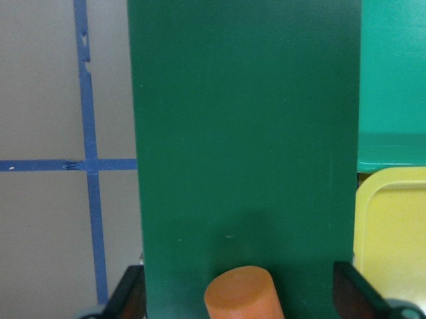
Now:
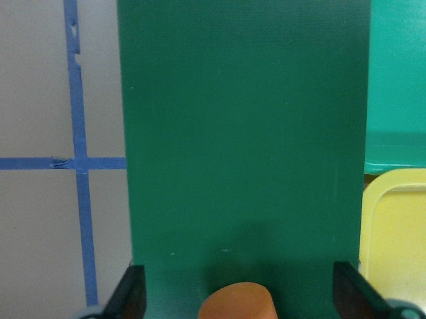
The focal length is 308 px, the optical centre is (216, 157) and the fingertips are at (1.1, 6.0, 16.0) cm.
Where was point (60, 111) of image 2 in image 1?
[72, 116]
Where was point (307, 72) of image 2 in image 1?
[303, 72]
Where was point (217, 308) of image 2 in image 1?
[222, 289]
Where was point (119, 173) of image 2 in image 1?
[128, 174]
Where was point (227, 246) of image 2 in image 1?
[230, 233]
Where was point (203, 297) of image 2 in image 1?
[208, 280]
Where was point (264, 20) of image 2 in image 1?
[263, 23]
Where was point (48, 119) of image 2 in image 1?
[60, 123]
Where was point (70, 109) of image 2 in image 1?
[81, 114]
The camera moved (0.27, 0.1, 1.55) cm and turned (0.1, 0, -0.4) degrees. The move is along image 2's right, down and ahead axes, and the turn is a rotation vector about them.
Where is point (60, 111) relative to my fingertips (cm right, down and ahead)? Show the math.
In image 1: (72, 116)
Lens distortion: small
Without the rotation = (72, 116) rotated by (-0.1, 0, 0.4) degrees = (72, 116)
Disparity in x = 72 - 60 = 12 px
Pixels from centre = 72 - 216 = -144 px
Depth = (focal length * move right - pixels from centre * move ahead) / disparity = (308 * 0.27 - (-144) * 1.55) / 12 = (83.16 - (-223.2)) / 12 = 306.36 / 12 = 25.5 cm
Right of the camera = (x - centre x) * depth / focal length = (60 - 216) * 25.5 / 308 = -12.9 cm
Down from the camera = (y - centre y) * depth / focal length = (111 - 157) * 25.5 / 308 = -3.8 cm
From the fingertips = (right, down, depth) - fingertips = (-12.9, -3.8, 25.5) - (1.1, 6.0, 16.0) = (-14.0, -9.8, 9.5) cm
Between the fingers? no
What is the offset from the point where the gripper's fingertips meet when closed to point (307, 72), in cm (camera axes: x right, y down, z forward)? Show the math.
In image 1: (303, 72)
Lens distortion: small
Without the rotation = (303, 72) rotated by (-0.1, 0, 0.4) degrees = (304, 73)
Disparity in x = 304 - 307 = -3 px, too small to triangulate
Depth ~ 18.8 cm
Right of the camera = (x - centre x) * depth / focal length = (307 - 216) * 18.8 / 308 = 5.6 cm
Down from the camera = (y - centre y) * depth / focal length = (72 - 157) * 18.8 / 308 = -5.2 cm
From the fingertips = (right, down, depth) - fingertips = (5.6, -5.2, 18.8) - (1.1, 6.0, 16.0) = (4.5, -11.2, 2.8) cm
Between the fingers? no
